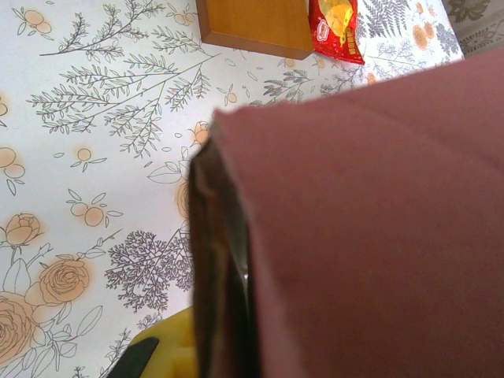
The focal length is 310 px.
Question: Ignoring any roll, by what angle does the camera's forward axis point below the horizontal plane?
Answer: Approx. 57°

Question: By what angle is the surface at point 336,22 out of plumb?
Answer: Approx. 70°

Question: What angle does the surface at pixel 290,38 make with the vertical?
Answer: Approx. 90°

